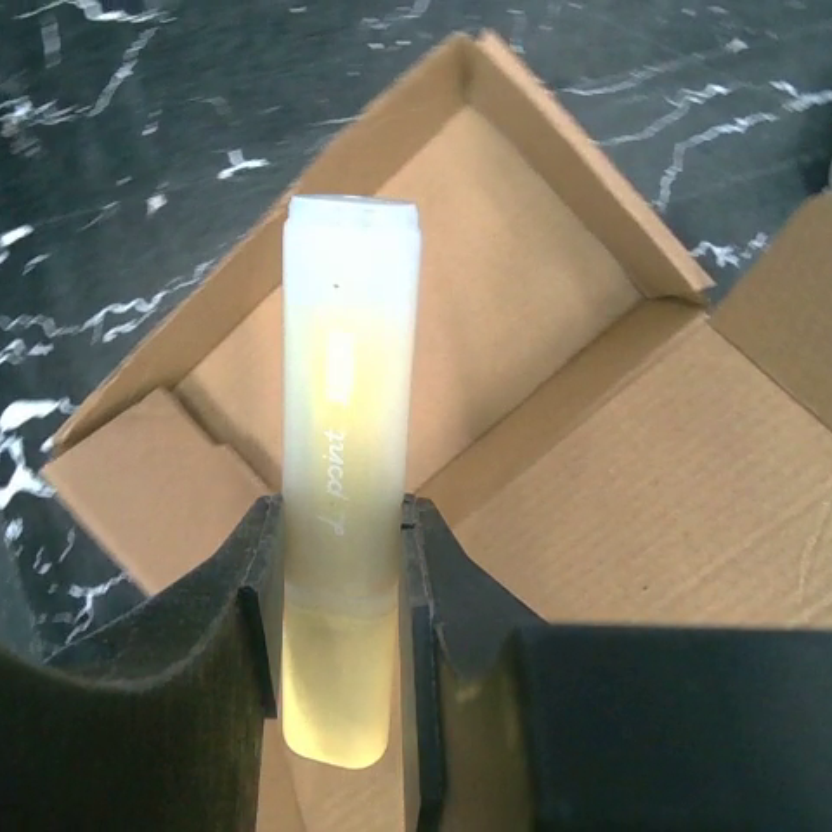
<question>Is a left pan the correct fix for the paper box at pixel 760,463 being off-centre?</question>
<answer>no</answer>
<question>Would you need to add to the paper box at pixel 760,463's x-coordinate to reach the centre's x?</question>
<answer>no</answer>
